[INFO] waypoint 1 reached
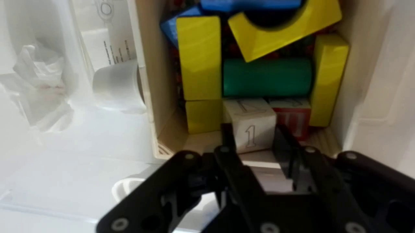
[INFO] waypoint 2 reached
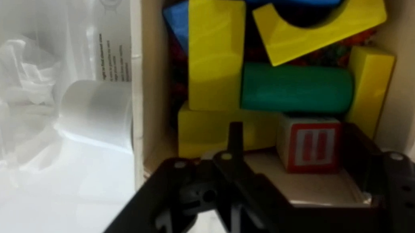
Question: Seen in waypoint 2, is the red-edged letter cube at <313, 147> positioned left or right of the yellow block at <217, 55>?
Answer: Right.

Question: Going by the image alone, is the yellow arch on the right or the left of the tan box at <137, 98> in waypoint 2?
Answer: Right.

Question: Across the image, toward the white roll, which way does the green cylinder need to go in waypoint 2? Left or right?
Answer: Left.

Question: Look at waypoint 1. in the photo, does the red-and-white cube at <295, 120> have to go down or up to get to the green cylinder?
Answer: Up.

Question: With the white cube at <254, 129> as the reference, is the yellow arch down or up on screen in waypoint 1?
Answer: Up.

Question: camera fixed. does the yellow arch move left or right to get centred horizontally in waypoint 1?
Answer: Left.

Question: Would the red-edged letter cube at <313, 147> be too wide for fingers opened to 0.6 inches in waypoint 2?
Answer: Yes.

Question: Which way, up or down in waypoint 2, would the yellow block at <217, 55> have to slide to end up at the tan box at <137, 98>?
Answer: Down.

